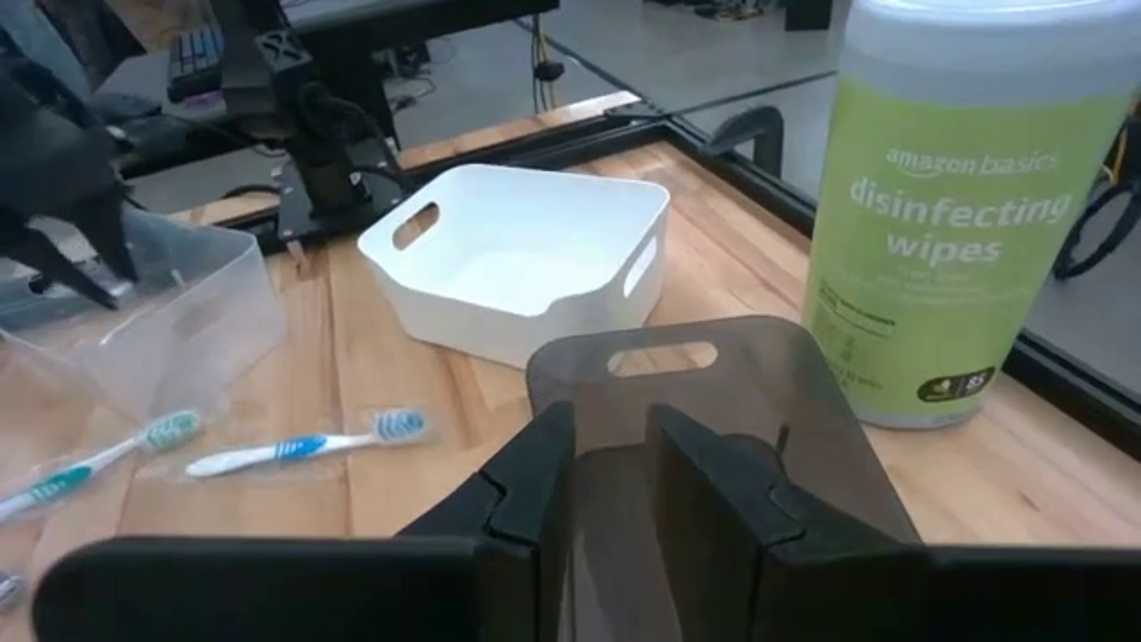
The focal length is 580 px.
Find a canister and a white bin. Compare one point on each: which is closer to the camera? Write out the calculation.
Canister: at (963, 197), depth ~ 23.0 cm
White bin: at (517, 259), depth ~ 49.6 cm
Comparison: 23.0 < 49.6
Closer to the camera: canister
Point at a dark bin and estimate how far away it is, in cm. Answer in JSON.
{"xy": [714, 402], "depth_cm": 31.8}
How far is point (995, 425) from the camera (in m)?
0.32
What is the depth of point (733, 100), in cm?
297.2
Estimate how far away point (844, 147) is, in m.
0.26
